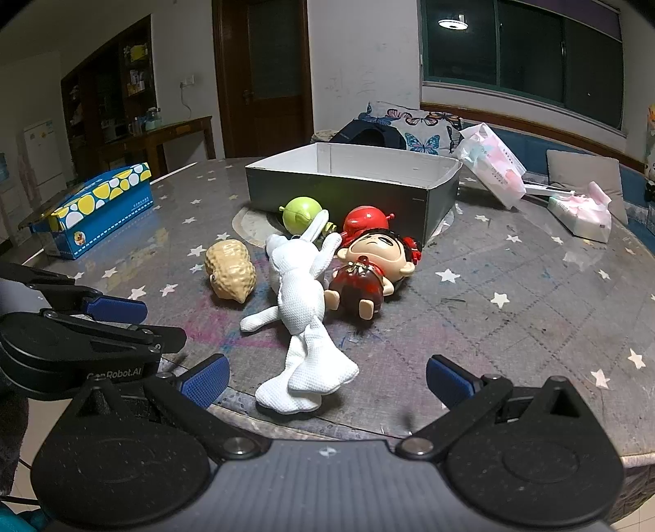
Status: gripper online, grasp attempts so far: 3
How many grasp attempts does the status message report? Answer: 3 attempts
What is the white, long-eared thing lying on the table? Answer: It is a soft toy rabbit.
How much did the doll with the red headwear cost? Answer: I can't tell its price from the photo.
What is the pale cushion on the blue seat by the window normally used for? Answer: It is normally used to lean on or rest against while sitting.
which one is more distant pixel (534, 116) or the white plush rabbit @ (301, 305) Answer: pixel (534, 116)
